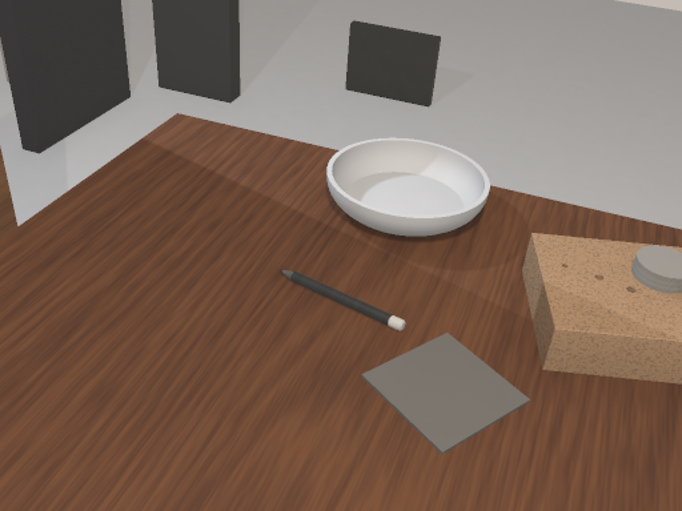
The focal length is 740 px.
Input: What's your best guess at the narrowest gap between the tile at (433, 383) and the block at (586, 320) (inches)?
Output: 1.2 inches.
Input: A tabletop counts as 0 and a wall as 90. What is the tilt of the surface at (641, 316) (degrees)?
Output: 0°.
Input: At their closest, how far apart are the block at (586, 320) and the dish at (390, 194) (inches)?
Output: 2.1 inches.
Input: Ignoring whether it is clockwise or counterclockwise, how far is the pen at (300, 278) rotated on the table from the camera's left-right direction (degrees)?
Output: 33°.
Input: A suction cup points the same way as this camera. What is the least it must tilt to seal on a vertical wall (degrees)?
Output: 35°.
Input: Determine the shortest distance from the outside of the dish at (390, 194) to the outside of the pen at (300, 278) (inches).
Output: 3.0 inches.
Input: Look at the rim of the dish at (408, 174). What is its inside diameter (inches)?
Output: 5.0 inches.
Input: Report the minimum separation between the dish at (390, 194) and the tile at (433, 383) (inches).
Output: 4.0 inches.
